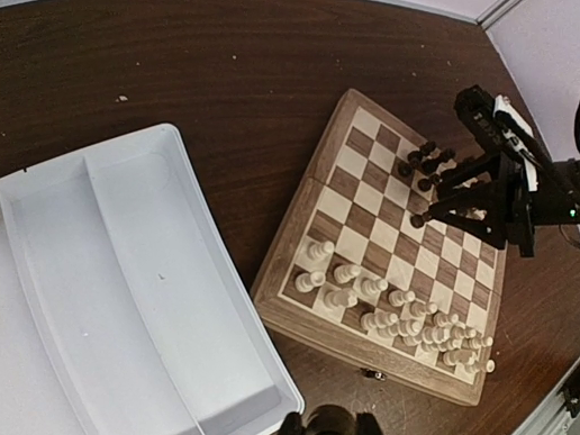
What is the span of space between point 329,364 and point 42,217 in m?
0.29

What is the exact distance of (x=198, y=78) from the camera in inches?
15.24

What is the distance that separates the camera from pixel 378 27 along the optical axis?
0.54 meters

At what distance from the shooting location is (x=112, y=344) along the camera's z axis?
275 mm

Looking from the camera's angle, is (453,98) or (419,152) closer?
(419,152)

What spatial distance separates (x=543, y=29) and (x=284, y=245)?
76.4 cm

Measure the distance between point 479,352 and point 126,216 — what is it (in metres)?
0.40

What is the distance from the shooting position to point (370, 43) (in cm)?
51.6

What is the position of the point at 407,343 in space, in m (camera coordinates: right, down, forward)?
(0.115, 0.124, 0.347)

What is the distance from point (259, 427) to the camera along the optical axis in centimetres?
27.1

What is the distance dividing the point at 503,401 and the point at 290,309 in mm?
333

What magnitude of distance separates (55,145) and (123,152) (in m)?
0.07

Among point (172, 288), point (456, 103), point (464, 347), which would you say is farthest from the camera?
point (464, 347)

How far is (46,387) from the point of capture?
0.793 ft

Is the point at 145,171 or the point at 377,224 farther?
the point at 377,224

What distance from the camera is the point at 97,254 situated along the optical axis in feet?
0.96

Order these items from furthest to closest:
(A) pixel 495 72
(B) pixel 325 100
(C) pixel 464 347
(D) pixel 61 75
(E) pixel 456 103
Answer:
(A) pixel 495 72 > (B) pixel 325 100 > (C) pixel 464 347 > (D) pixel 61 75 > (E) pixel 456 103

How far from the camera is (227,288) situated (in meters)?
0.32

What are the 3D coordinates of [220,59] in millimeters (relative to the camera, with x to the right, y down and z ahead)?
(-82, -181, 406)

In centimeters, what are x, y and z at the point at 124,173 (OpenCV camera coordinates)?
(-15.1, -4.0, 32.2)

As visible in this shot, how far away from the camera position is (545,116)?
2.235 ft

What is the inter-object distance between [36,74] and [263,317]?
336 mm

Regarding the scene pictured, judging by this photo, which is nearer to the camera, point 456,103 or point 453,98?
point 456,103
